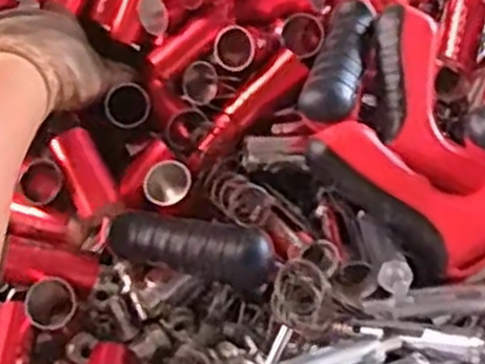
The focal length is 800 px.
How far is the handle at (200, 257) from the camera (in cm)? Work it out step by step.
Opposite edges: (107, 236), (274, 265)
Real span ≈ 10.1 cm
Span in pixels = √((274 − 107)² + (265 − 236)²) = 169 px
Distance = focal length × real span / span in pixels = 800 × 10.1 / 169 = 47.8 cm
